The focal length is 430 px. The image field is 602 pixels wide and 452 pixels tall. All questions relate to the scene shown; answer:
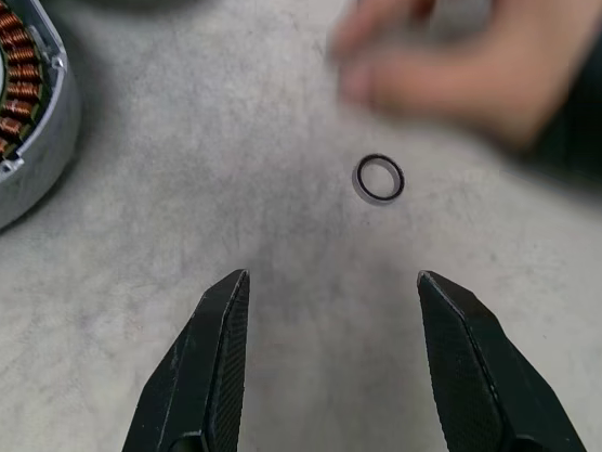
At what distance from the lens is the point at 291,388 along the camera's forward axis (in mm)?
130

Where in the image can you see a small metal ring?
[379,179]

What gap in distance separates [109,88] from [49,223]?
0.051m

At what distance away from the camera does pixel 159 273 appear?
0.431ft

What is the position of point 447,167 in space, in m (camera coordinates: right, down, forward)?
(0.060, -0.024, 0.176)

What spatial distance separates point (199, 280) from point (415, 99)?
0.096 m

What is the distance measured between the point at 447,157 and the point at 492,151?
0.022 meters

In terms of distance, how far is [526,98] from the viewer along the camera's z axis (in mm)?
143

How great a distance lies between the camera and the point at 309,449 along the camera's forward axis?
0.125 m

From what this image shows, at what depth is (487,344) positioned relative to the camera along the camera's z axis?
0.240 ft

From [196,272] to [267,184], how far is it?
40 millimetres

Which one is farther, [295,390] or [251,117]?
[251,117]

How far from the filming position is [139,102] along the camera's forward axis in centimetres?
14.5

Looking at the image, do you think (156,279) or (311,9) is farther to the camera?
(311,9)

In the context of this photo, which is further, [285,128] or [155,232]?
[285,128]

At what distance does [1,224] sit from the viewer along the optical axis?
0.383ft

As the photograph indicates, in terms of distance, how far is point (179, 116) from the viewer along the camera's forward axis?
149 mm

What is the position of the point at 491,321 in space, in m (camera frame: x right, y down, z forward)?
(0.034, 0.017, 0.078)
